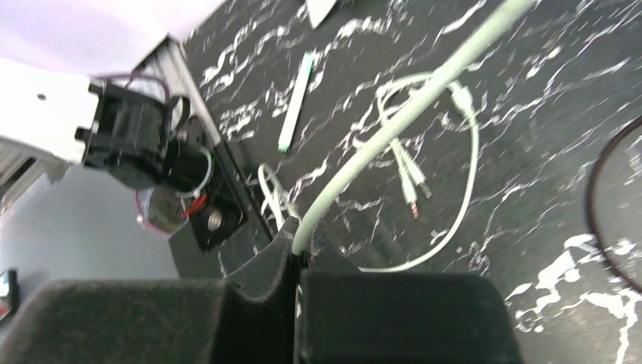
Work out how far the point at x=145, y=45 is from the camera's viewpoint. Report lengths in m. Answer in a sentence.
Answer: It's 0.559 metres away.
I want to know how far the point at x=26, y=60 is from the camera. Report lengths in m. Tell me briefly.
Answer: About 0.492 metres from the camera.
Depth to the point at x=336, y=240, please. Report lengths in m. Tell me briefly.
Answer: Looks like 0.312 metres.
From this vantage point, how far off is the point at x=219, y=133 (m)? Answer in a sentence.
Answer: It's roughly 0.438 metres from the lens.
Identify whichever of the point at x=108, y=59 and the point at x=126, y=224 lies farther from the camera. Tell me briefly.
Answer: The point at x=108, y=59, by depth.
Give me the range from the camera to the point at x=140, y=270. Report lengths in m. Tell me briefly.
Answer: Maybe 0.422 metres.
